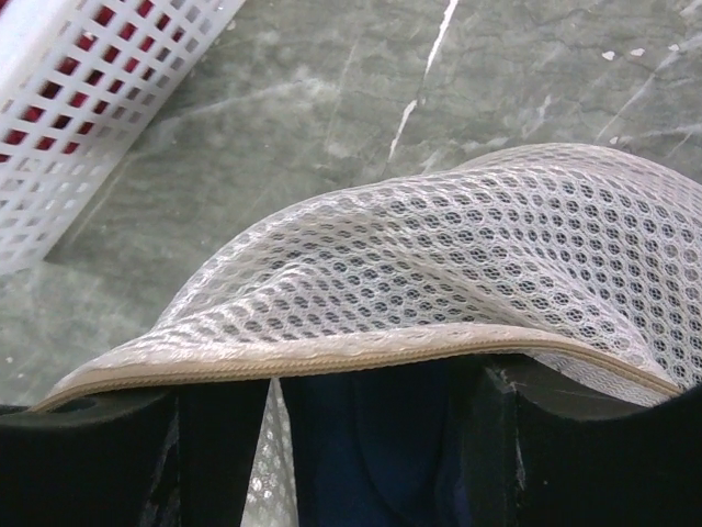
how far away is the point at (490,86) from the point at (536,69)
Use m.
approx. 0.020 m

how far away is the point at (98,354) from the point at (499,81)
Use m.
approx. 0.232 m

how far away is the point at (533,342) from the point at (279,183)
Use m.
approx. 0.155 m

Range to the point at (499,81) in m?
approx. 0.198 m

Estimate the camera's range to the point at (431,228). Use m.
approx. 0.118 m

